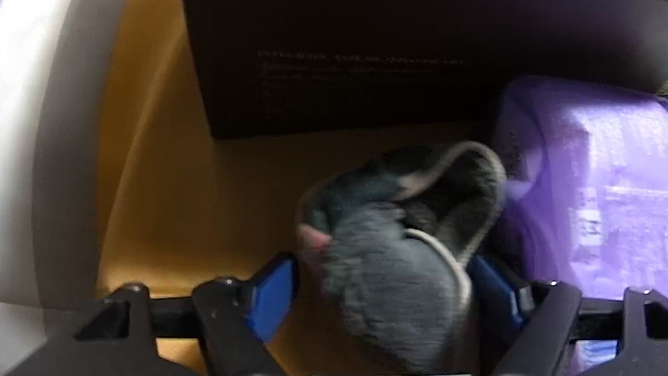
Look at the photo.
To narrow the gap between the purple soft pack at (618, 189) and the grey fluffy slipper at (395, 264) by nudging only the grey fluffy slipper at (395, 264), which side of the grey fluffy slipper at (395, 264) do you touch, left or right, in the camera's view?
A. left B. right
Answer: A
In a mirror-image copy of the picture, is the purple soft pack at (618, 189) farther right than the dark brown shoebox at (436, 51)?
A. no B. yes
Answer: A
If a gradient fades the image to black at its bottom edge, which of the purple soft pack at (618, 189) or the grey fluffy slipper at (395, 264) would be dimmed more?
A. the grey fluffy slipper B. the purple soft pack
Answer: A
